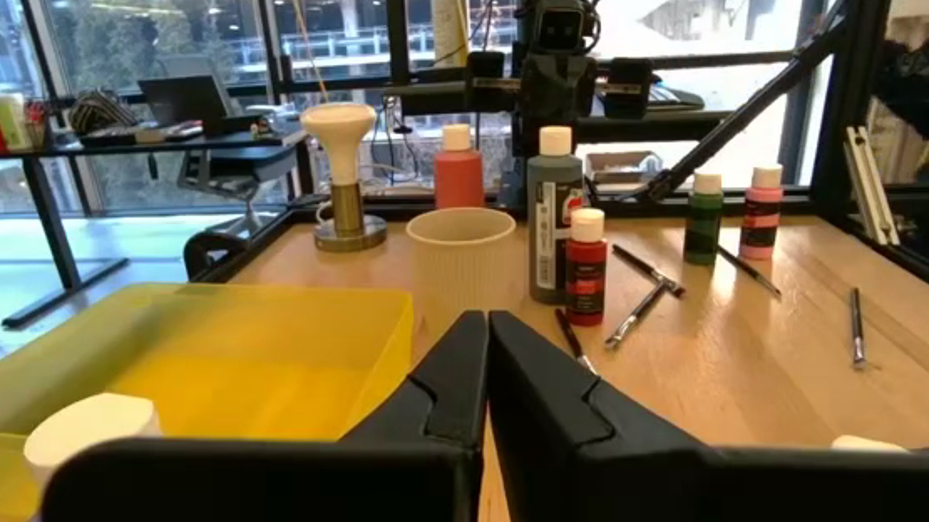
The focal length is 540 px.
### The cup at <469, 276> — how far ahead of the fingertips along the approach axis?
The cup at <469, 276> is 26.5 centimetres ahead.

### Would you say the red-labelled bottle at <585, 248> is less than 10 centimetres from the gripper's fingertips?
No

### I'm aiming for the white cap at <554, 134>: left or right from here?
Looks like right.

### Is the white cap at <554, 134> still farther away than 73 centimetres along the line the tool tip is pointing?
No

